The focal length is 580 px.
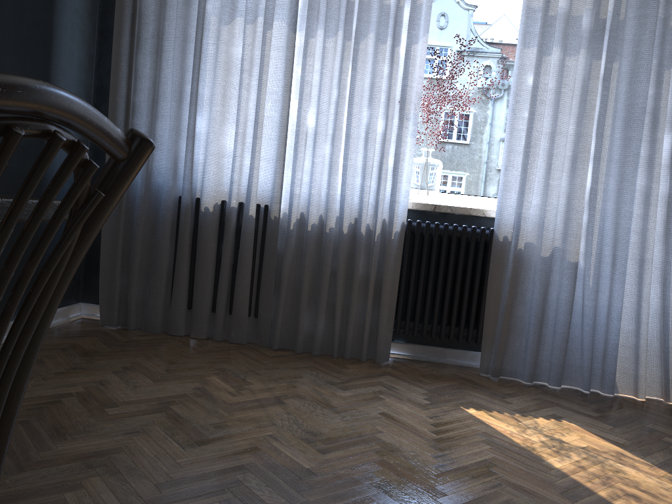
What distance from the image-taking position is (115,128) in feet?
1.62

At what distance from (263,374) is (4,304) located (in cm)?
125

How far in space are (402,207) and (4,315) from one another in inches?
100.0

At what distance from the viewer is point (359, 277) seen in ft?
9.63

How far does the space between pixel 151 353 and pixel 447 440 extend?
1.45 meters

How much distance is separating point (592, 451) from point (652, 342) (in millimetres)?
1038

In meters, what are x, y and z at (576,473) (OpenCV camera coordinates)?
(0.77, 0.68, 1.85)

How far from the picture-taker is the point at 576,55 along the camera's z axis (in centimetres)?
275

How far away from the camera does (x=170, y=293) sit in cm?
312

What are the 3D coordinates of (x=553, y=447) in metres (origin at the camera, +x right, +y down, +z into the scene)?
(0.77, 0.66, 2.05)

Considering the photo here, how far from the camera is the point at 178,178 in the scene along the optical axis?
3065 mm

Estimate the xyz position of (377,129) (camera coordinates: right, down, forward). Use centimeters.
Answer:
(21, -66, 289)

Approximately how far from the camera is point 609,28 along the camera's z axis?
8.93ft

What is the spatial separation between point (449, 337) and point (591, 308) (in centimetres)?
69

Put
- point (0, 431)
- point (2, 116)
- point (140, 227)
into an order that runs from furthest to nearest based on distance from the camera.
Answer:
point (140, 227)
point (0, 431)
point (2, 116)

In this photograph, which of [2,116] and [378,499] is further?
[378,499]

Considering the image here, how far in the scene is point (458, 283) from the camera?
9.65 feet

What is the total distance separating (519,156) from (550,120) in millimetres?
225

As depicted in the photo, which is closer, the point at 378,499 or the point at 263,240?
the point at 378,499

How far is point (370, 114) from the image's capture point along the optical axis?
9.41 feet

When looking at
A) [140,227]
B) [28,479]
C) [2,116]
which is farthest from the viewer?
[140,227]

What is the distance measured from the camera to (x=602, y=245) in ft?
9.22

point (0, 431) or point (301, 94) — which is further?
point (301, 94)
